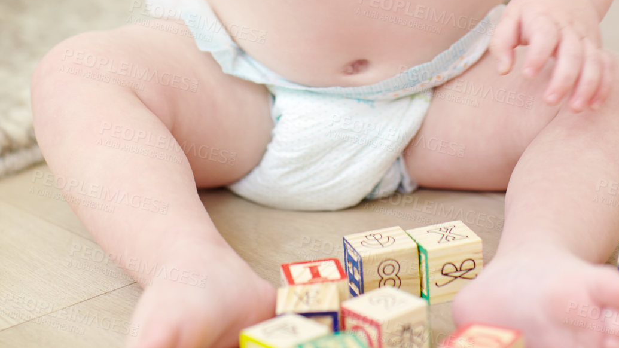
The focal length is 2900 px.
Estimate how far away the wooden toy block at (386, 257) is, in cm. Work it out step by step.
Edge pixels: (344, 260), (418, 260)
Physical size ≈ 3.1 cm
Size in the image = 418 − 344 = 74 px
Depth = focal length × physical size / size in the image = 2900 × 3.1 / 74 = 121.5 cm
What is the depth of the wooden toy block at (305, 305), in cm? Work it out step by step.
Edge pixels: (276, 306), (340, 306)
Physical size ≈ 2.6 cm
Size in the image = 340 − 276 = 64 px
Depth = focal length × physical size / size in the image = 2900 × 2.6 / 64 = 117.8 cm
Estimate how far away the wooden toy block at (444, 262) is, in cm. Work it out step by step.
Edge pixels: (434, 224), (451, 299)
Physical size ≈ 3.2 cm
Size in the image = √((451 − 434)² + (299 − 224)²) = 77 px
Depth = focal length × physical size / size in the image = 2900 × 3.2 / 77 = 120.5 cm
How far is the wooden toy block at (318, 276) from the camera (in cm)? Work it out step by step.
Edge pixels: (284, 283), (347, 277)
Physical size ≈ 2.6 cm
Size in the image = √((347 − 284)² + (283 − 277)²) = 63 px
Depth = focal length × physical size / size in the image = 2900 × 2.6 / 63 = 119.7 cm
